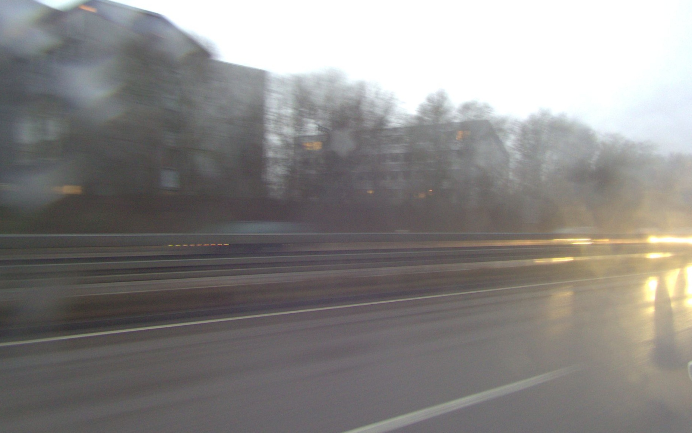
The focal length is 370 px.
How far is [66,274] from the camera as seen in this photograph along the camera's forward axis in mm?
5603

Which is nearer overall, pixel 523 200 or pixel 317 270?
pixel 317 270

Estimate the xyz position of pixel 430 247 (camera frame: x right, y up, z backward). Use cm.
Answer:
(228, -79, -983)

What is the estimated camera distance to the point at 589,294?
7.59m

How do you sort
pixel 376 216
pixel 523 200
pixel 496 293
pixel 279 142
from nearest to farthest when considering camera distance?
pixel 496 293, pixel 279 142, pixel 376 216, pixel 523 200

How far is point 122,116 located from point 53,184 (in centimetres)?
536

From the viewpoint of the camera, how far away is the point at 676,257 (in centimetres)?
1592

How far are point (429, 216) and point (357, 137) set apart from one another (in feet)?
41.2

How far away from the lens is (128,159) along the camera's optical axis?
2387cm

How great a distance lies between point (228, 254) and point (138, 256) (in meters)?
1.57

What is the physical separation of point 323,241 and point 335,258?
0.44 meters

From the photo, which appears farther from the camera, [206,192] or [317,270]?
[206,192]

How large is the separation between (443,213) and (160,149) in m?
23.2

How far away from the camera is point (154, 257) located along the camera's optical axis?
6.38 m

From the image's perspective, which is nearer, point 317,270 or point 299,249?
point 299,249

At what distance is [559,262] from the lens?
507 inches

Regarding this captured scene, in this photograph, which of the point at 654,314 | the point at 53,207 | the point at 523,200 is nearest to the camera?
the point at 654,314

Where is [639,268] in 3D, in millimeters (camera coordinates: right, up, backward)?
(9498, -1609, -11755)

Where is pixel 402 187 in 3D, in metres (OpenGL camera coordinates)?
(5.27, 2.54, -33.96)

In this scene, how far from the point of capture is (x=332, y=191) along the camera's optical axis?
97.5 ft

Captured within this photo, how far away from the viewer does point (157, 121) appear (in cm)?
2230

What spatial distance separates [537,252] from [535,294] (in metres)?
4.08

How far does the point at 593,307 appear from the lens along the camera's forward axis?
6.34 metres
